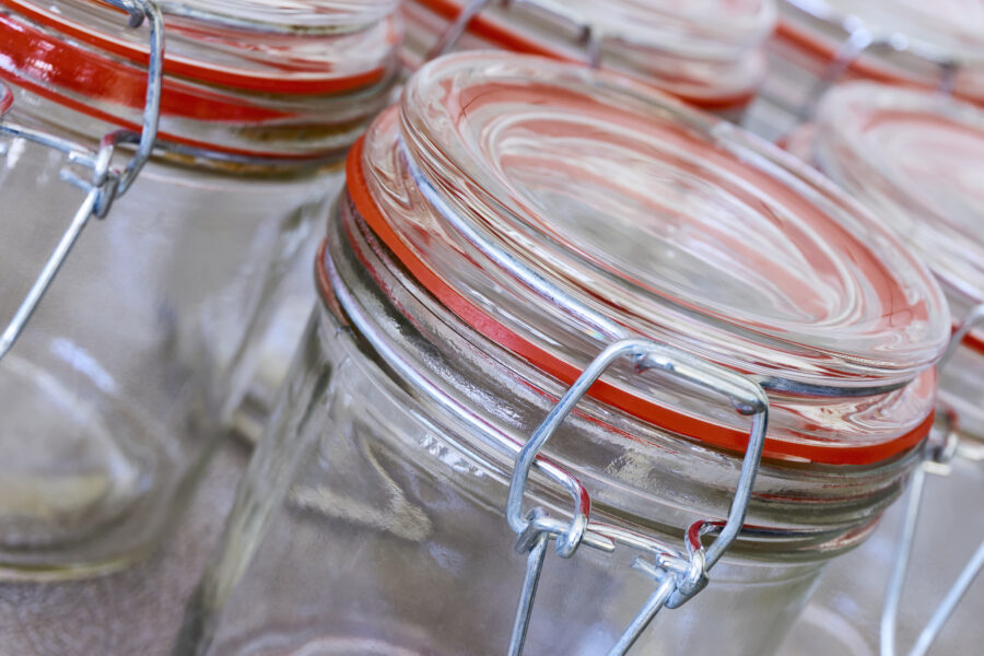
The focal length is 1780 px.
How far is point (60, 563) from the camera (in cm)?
28.2
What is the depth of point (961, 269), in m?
0.284
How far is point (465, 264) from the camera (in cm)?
22.4
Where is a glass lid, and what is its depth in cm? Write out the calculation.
Location: (645, 254)
Edges: (370, 131), (934, 376)
Apparent span = sqrt((934 - 370)^2 + (376 - 131)^2) = 615 px
Actual span ≈ 8.3 cm
Distance from the camera = focal length * actual span / apparent span = 1780 * 8.3 / 615 = 24.0 cm
